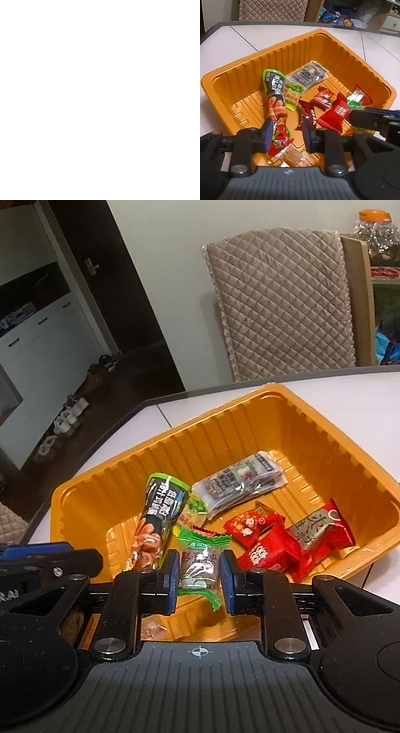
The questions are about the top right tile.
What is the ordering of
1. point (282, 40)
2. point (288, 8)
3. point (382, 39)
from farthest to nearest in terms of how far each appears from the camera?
1. point (288, 8)
2. point (382, 39)
3. point (282, 40)

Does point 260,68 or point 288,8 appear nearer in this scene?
point 260,68

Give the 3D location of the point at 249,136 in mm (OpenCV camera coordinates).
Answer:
(-29, 21, 92)

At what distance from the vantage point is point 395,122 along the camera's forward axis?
13.1 cm

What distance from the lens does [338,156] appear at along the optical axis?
0.074m

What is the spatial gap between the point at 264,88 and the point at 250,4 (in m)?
0.834

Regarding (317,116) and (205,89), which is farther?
(317,116)

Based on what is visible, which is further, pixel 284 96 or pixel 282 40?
pixel 282 40

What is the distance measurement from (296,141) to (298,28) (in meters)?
0.324

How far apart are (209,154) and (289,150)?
0.587 feet

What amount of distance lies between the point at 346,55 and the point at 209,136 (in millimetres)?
302

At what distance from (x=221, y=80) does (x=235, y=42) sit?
0.171 meters

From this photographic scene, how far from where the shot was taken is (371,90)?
0.315 m

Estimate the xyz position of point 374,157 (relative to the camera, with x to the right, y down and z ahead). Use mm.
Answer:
(34, 27, 69)

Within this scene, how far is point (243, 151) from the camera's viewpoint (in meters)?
0.076

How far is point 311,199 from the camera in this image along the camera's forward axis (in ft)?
0.161

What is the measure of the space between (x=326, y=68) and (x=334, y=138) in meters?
0.287

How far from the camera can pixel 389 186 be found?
0.161 feet

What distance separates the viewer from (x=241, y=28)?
0.382 metres

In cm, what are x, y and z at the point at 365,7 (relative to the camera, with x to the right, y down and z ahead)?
(55.9, -74.2, 113.9)

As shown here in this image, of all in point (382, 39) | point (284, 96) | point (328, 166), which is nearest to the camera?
point (328, 166)

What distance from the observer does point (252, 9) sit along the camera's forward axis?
882 millimetres

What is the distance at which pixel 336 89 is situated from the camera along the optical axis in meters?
0.340
